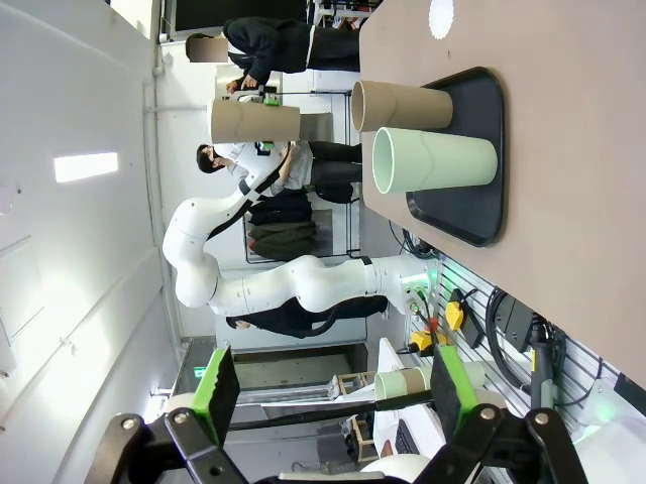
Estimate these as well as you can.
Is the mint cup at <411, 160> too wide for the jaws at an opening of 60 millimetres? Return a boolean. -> true
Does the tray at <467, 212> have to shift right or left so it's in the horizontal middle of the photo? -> left
